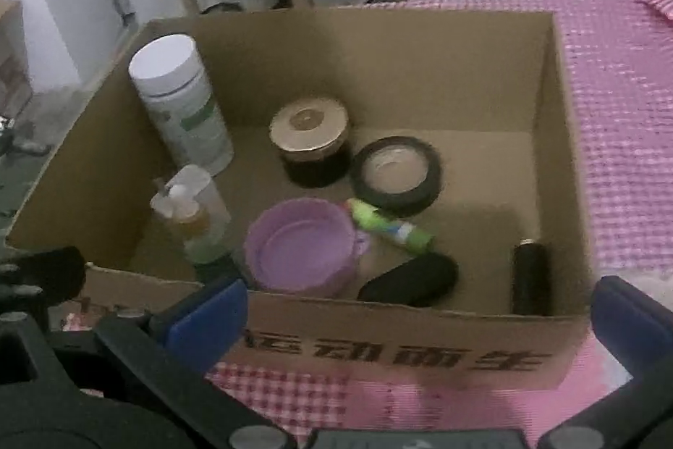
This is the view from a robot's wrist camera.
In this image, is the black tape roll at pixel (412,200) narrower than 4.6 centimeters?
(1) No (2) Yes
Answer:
(1) No
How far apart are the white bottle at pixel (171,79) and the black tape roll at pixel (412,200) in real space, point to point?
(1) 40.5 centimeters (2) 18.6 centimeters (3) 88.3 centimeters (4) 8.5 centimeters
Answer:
(2) 18.6 centimeters
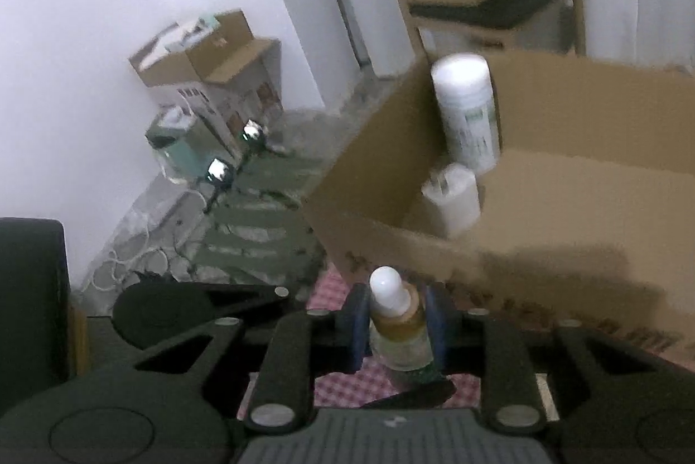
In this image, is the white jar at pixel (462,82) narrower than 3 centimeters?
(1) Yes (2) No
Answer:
(2) No
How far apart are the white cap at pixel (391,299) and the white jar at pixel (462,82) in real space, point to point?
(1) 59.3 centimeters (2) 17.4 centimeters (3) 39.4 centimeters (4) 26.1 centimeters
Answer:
(4) 26.1 centimeters
